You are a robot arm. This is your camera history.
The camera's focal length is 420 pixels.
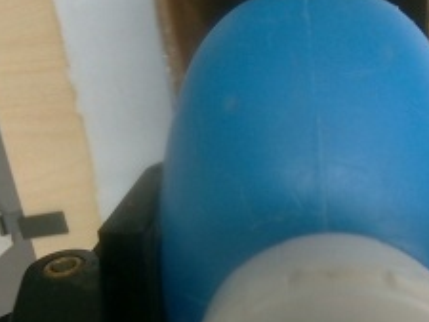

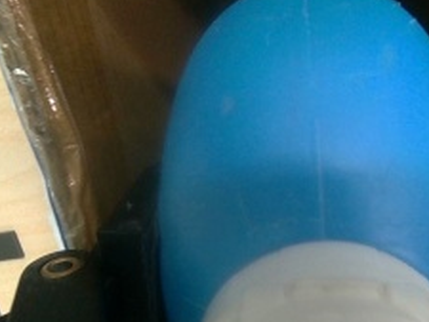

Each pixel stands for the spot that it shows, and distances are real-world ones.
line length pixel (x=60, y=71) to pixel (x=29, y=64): 0.7 cm
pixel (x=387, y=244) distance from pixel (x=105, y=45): 6.7 cm
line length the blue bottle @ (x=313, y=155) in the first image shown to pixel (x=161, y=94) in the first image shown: 27.9 cm
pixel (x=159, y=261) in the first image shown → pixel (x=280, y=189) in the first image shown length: 2.9 cm
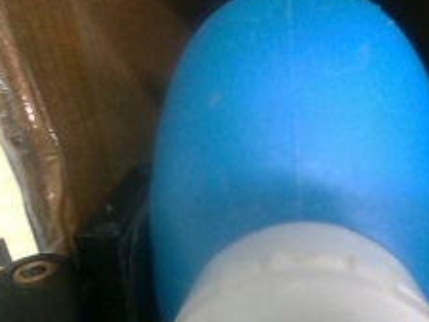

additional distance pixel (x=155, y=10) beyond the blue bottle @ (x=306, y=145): 7.3 cm
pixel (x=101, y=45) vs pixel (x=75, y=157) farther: Pixel (x=101, y=45)
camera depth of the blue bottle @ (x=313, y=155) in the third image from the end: 6.6 cm
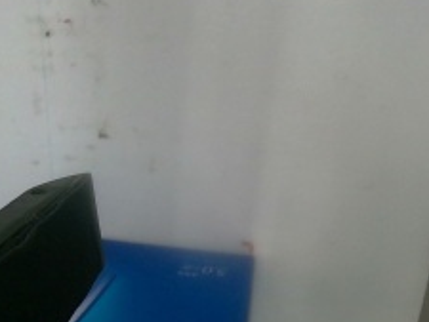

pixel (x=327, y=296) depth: 32.3 cm
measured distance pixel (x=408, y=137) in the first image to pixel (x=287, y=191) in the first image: 2.3 cm
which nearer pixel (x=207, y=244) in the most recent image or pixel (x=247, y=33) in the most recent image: Pixel (x=247, y=33) in the most recent image
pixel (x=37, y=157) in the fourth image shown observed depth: 32.3 cm
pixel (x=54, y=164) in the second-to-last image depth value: 7.6 cm
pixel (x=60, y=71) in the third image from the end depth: 8.1 cm
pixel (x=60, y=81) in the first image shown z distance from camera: 35.9 cm
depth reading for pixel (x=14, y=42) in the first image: 36.2 cm
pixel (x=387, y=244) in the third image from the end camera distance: 6.5 cm
